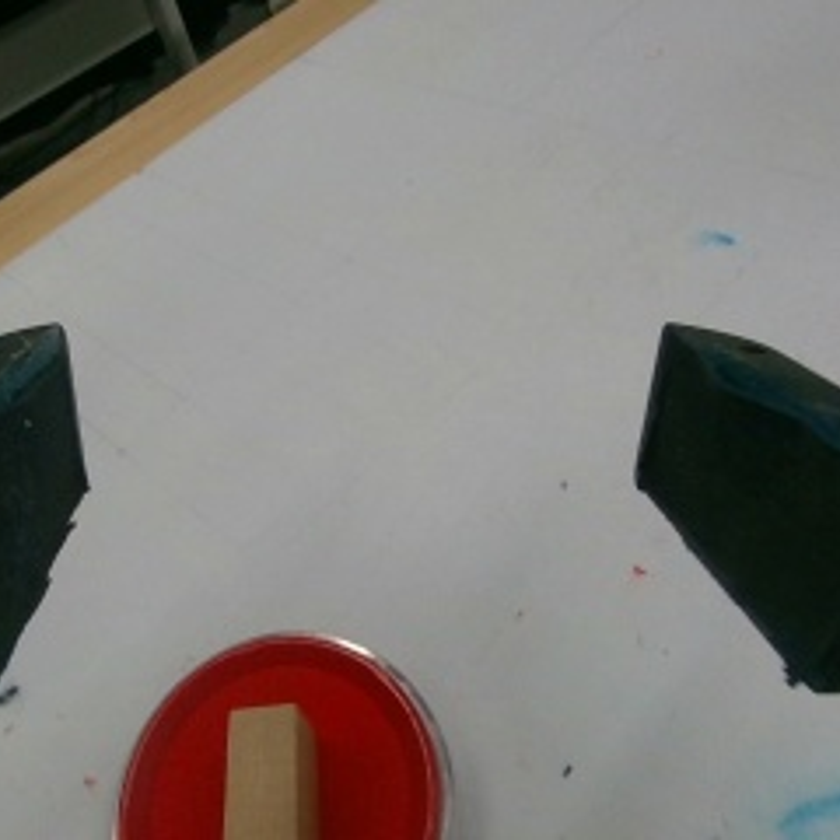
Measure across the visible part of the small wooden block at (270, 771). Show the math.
True size ≈ 1.8 cm
Endpoints: (229, 771), (313, 771)
Size in pixels = 313 - 229 = 84 px
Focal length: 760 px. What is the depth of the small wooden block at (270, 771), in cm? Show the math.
Depth = focal length * true size / size in pixels = 760 * 1.8 / 84 = 16.3 cm
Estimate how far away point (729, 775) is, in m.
0.168
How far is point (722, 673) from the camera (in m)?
0.182
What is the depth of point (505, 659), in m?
0.196
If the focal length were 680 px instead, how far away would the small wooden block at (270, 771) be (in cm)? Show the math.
Depth = focal length * true size / size in pixels = 680 * 1.8 / 84 = 14.6 cm
